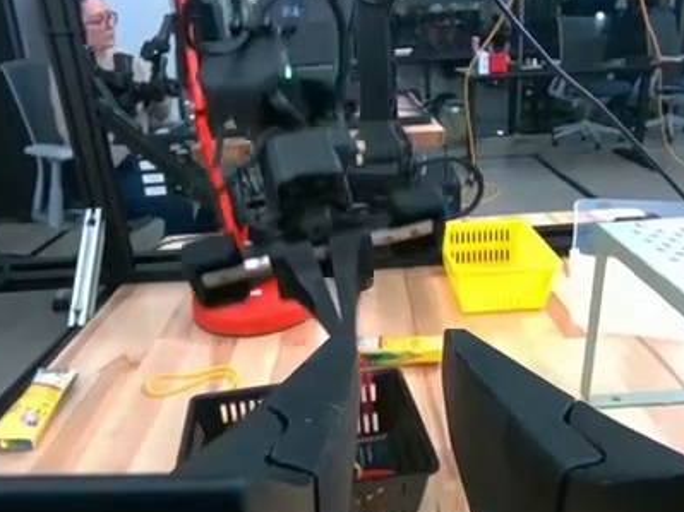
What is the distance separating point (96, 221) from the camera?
70.7cm

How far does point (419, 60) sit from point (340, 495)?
13.732 feet

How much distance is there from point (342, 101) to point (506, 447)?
404 millimetres

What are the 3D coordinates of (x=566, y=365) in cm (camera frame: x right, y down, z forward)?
(20.3, 9.9, 49.8)

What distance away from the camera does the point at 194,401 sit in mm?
401

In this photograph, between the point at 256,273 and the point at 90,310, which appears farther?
the point at 90,310

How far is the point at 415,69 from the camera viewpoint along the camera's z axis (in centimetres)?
399.3

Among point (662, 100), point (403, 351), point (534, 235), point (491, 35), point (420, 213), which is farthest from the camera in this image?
point (662, 100)

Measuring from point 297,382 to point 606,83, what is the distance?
4.782 m

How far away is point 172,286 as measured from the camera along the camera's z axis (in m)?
0.730

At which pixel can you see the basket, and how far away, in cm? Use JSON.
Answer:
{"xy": [398, 452], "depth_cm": 39.4}

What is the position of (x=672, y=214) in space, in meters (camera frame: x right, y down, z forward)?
(0.395, -0.049, 0.653)

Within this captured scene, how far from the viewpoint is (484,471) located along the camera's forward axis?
8.2 centimetres

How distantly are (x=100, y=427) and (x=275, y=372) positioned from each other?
6.07 inches

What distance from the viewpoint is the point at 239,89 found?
1.230 ft

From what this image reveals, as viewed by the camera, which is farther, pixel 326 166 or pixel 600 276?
pixel 600 276

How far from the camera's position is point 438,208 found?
15.56 inches

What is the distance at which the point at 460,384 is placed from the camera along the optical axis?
9.2 centimetres
